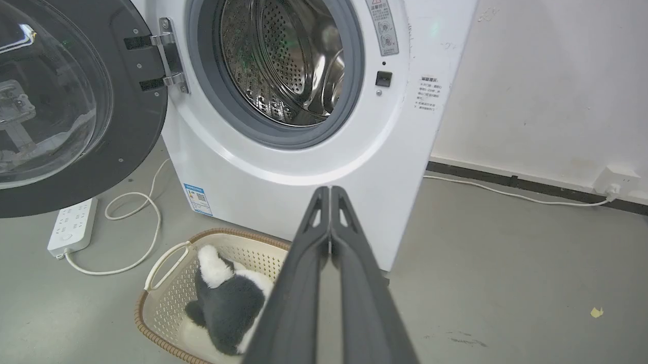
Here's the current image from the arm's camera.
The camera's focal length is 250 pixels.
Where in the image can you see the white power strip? (73, 225)
